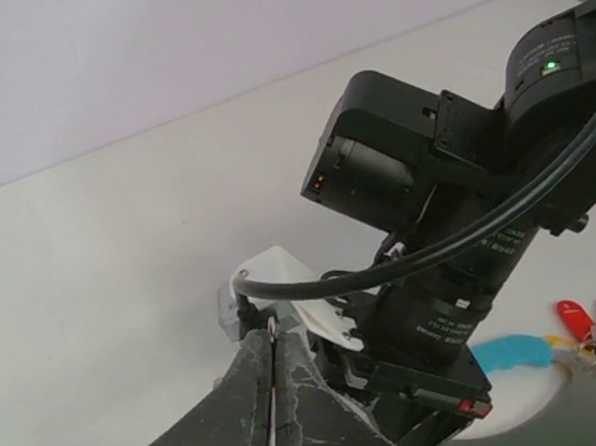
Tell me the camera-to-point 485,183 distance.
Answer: 286 millimeters
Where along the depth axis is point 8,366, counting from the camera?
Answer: 499 millimeters
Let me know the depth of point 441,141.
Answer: 288 millimeters
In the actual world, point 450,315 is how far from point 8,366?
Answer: 366 millimeters
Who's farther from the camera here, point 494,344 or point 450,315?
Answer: Point 494,344
